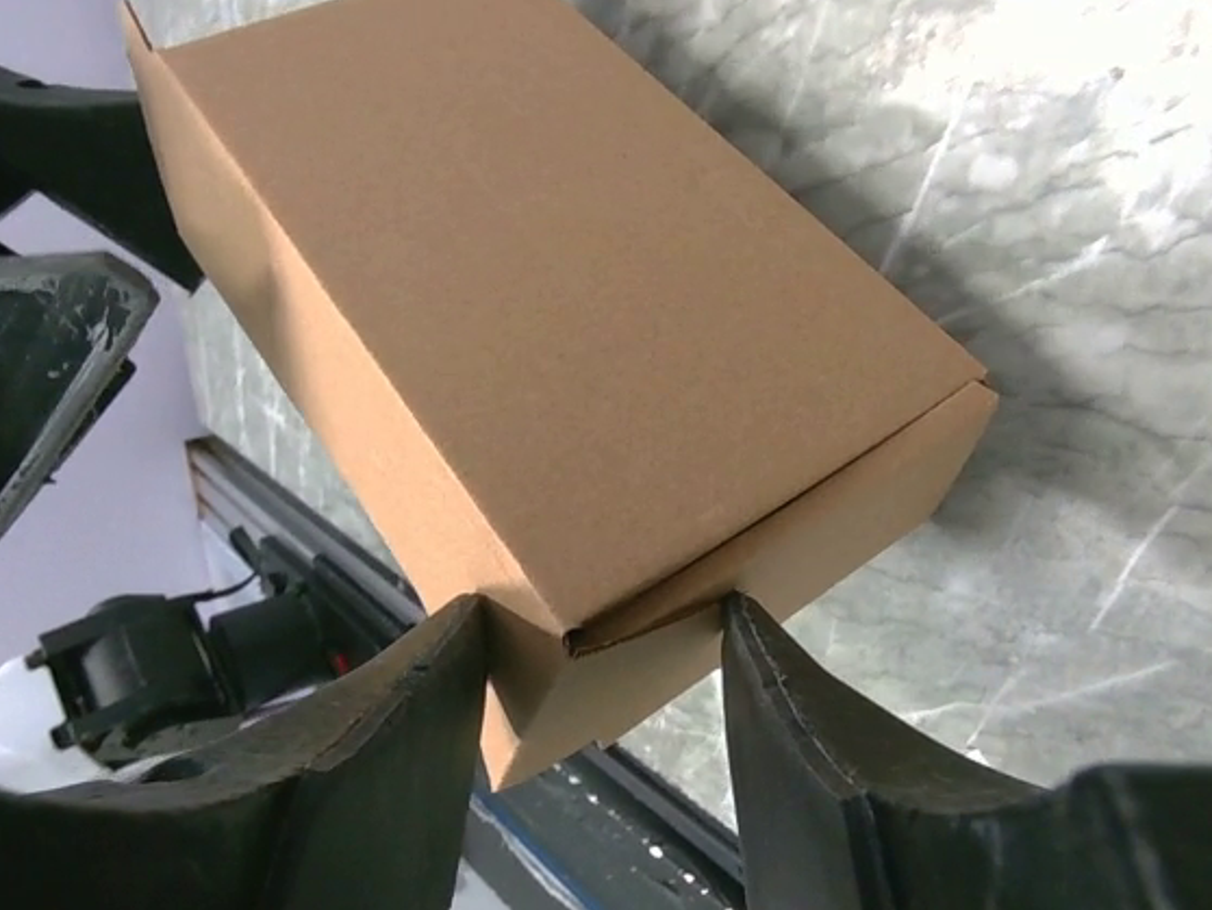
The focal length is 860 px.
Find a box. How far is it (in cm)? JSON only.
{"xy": [613, 394], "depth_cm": 14.6}
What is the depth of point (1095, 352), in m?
0.160
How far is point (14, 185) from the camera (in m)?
0.243
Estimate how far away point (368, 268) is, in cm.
15.8
